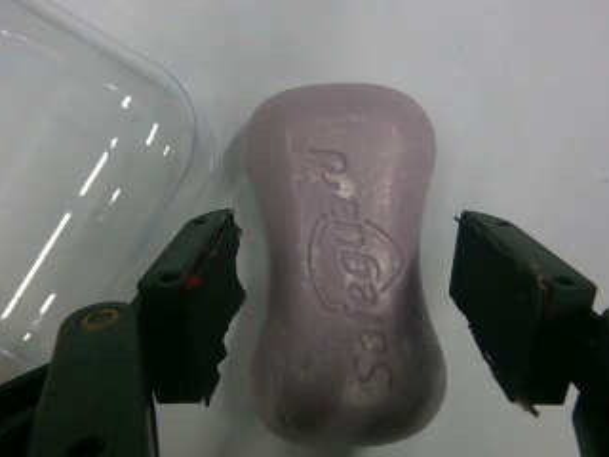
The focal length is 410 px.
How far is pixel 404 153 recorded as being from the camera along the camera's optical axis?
0.325 feet

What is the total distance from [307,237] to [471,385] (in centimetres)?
7.4

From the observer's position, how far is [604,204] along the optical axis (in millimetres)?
128

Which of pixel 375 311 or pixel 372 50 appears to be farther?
pixel 372 50

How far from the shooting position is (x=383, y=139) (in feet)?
0.32

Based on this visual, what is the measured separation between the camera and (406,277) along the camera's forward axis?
97 millimetres

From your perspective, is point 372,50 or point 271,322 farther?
point 372,50

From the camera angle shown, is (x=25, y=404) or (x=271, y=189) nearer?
(x=25, y=404)

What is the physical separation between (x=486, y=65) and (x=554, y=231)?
0.185ft

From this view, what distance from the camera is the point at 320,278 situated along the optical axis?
0.10m

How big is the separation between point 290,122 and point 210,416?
0.09m

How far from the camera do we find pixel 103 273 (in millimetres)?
127

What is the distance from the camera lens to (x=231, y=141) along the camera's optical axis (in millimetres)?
129

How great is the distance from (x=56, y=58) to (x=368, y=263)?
11.8cm

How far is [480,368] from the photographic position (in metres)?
0.12

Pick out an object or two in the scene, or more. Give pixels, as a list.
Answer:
- clear plastic lid (27, 179)

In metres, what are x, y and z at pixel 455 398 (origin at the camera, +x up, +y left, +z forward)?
(-0.052, -0.046, 0.125)

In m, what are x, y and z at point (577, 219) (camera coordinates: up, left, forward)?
(0.003, -0.085, 0.127)
